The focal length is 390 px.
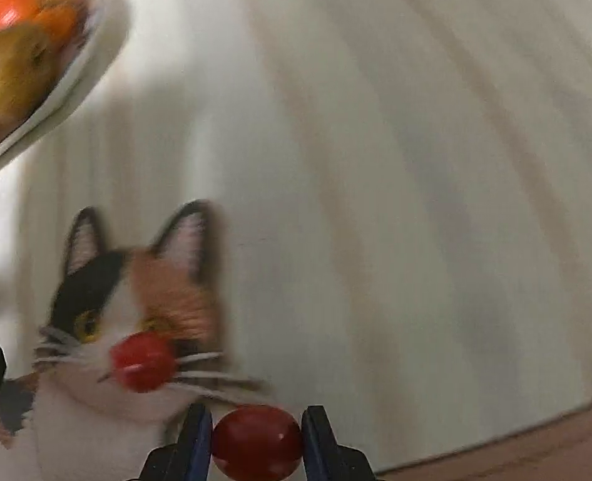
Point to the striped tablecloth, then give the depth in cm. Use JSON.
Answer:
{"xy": [446, 206], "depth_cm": 14.9}

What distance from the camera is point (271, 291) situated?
0.154 meters

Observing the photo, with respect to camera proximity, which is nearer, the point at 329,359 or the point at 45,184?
the point at 329,359

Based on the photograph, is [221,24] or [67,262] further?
[221,24]

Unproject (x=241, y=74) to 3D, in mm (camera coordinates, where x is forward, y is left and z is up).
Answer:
(191, 26, 89)

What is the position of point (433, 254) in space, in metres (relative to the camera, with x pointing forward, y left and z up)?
(0.145, -0.054, -0.004)

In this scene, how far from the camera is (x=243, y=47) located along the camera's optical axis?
19.8cm

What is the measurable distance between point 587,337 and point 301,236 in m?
0.128

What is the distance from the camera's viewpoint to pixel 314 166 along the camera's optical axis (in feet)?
0.544

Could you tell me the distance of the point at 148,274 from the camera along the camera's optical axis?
168 millimetres

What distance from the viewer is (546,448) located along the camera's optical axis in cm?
11.1

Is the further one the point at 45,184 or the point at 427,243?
the point at 45,184

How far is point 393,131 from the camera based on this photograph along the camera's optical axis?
16.3 centimetres

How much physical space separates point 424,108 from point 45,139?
23.2cm

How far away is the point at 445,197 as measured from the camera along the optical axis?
0.150m

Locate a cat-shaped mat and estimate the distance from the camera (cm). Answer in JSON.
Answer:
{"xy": [133, 294], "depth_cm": 16.7}

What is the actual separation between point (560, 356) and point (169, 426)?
16.6 cm

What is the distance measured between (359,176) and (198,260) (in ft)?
0.256

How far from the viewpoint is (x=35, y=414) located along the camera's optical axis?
16.1cm
